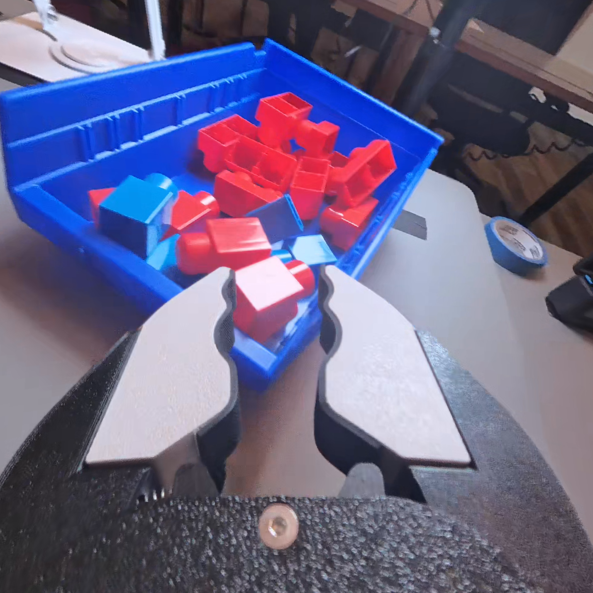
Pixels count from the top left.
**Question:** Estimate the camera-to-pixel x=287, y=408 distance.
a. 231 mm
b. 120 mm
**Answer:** a

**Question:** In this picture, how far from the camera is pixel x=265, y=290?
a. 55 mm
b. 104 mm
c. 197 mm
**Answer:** c

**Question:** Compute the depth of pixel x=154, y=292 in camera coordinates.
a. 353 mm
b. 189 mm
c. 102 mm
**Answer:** b

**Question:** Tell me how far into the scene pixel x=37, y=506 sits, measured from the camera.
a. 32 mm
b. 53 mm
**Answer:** b

